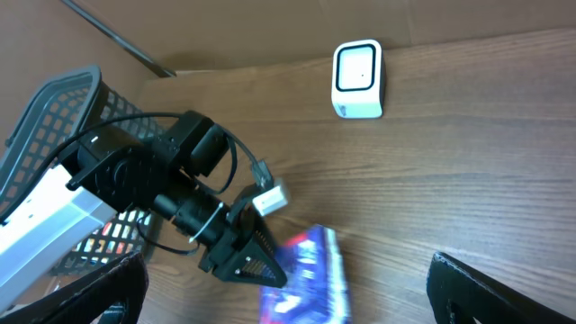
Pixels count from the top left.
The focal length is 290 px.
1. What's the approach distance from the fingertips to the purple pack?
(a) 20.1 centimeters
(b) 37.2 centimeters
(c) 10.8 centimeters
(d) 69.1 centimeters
a
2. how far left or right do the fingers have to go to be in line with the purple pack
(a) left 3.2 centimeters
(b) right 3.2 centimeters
b
